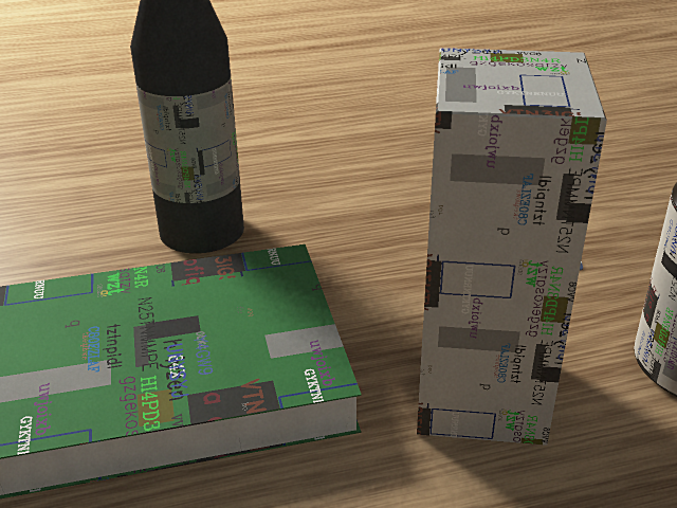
What distance is there between the box located at (505,238) and pixel (219,243)?
1: 45.3 centimetres 2: 8.9 centimetres 3: 26.4 centimetres 4: 15.3 centimetres
Answer: 3
Taking 40 centimetres as the threshold, is pixel (289,192) beyond it from the camera?
1: No 2: Yes
Answer: 2
Give me the range from the camera to the box located at (505,238).
1: 35.9 centimetres 2: 16.6 centimetres
Answer: 1
How far is pixel (529,183) located from pixel (440,191)?
1: 5.9 centimetres 2: 3.6 centimetres
Answer: 2
Report the point-to-point distance between pixel (289,192) and pixel (294,413).
1: 25.8 centimetres 2: 54.0 centimetres
Answer: 1
Distance, pixel (650,139) to pixel (400,42)?
1: 30.8 centimetres 2: 14.2 centimetres
Answer: 1
camera distance: pixel (294,413) less than pixel (440,191)?
1: Yes 2: No
Answer: 2
Pixel (529,183) is how far from the camera?
1: 17.2 centimetres 2: 68.1 centimetres 3: 34.2 centimetres
Answer: 3
